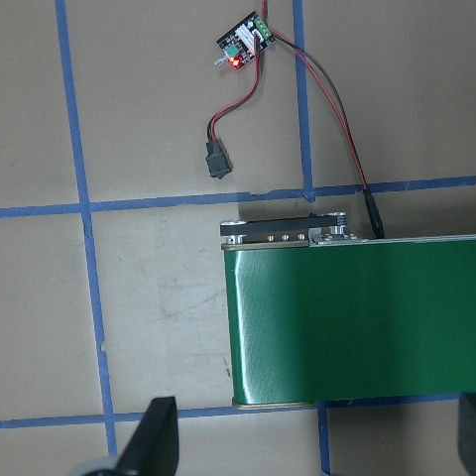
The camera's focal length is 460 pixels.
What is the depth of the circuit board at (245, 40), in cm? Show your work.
Physical span ~ 5.5 cm
Edge pixels: (222, 59), (265, 24)
Apparent span = sqrt((265 - 222)**2 + (59 - 24)**2) = 55 px
Distance from the camera = focal length * physical span / apparent span = 460 * 5.5 / 55 = 46.0 cm
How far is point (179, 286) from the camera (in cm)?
50.2
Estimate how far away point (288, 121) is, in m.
0.48
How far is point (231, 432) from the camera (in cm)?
52.4
